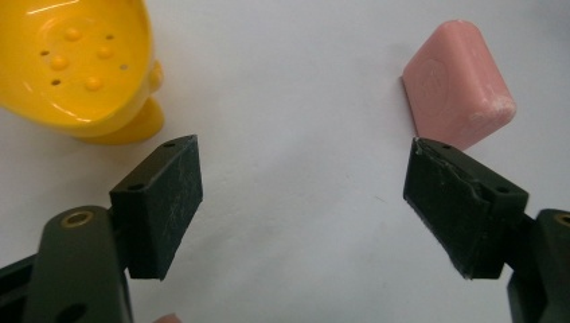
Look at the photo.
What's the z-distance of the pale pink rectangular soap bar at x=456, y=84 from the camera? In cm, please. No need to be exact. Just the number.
17

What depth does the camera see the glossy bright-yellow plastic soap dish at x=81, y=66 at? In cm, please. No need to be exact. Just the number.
15

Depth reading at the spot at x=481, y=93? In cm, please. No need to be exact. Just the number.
16

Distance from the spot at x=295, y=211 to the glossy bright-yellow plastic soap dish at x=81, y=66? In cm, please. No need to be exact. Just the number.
14

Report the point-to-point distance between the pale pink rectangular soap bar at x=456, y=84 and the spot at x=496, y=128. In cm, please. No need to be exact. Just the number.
3

